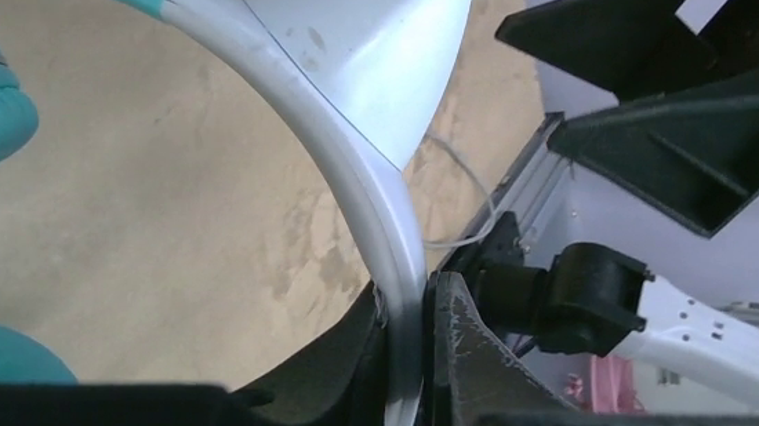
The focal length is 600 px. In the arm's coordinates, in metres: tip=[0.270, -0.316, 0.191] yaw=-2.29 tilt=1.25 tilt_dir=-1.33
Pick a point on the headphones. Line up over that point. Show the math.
Headphones: pixel (337, 39)
Spot straight below the gripper: (42, 259)
Error right in the picture: about -0.041 m, ignoring height (the point only appears right of the landing spot because of the viewpoint)
Error up in the picture: about 0.051 m
Picture right, in the arm's axes = (cos(yaw), sin(yaw)) = (cos(-2.29), sin(-2.29)) = (-0.659, -0.752)
Picture up, in the arm's axes = (-sin(yaw), cos(yaw)) = (0.752, -0.659)
Move = error right * picture right + error up * picture up = -0.041 * (-0.659, -0.752) + 0.051 * (0.752, -0.659) = (0.065, -0.003) m
New position = tip + move = (0.270, -0.316) + (0.065, -0.003) = (0.335, -0.319) m
Length of the move = sqrt(0.065^2 + (-0.003)^2) = 0.065 m
Lined up already (within 0.02 m)? 0.065 >= 0.02, so no
